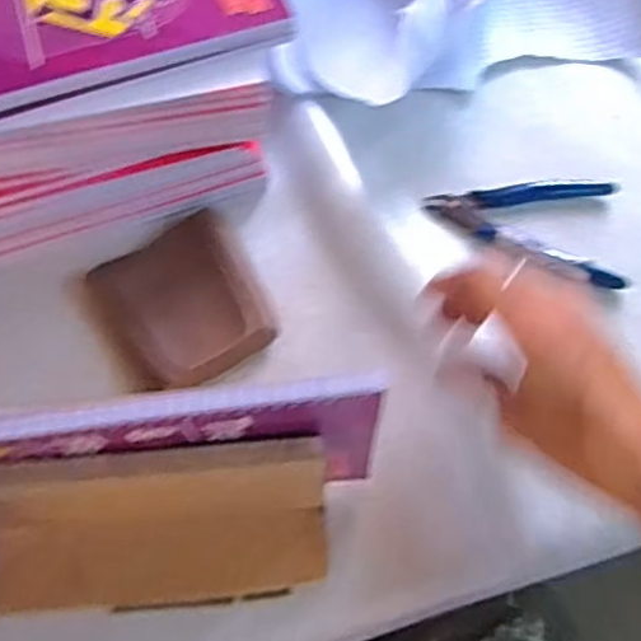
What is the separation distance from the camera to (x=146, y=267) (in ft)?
1.47

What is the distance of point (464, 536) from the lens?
1.375 feet

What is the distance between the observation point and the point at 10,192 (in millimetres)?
427

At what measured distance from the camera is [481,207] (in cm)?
47.7

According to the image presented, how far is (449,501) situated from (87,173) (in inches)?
10.61

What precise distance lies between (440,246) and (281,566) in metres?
0.20

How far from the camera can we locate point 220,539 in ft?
1.31

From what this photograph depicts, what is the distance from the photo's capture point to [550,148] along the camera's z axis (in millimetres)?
490

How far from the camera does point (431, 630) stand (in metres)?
0.57

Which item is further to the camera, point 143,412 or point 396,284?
point 396,284

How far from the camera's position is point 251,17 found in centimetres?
38.2

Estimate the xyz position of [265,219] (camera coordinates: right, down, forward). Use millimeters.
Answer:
(-35, -67, 481)

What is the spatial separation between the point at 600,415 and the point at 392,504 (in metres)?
0.14

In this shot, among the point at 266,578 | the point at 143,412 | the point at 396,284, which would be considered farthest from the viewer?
the point at 396,284

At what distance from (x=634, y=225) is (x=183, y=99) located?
29.4 cm

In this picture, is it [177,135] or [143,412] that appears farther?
[177,135]

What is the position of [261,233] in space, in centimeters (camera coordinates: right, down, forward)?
(-3.7, -5.8, 47.8)

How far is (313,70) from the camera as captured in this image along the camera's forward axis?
494mm

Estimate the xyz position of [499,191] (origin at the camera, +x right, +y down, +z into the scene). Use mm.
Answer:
(116, -86, 481)

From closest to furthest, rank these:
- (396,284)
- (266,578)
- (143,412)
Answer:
1. (143,412)
2. (266,578)
3. (396,284)

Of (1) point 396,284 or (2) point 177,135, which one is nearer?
(2) point 177,135

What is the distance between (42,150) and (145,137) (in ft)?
0.18

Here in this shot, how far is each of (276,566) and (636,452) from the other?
188mm
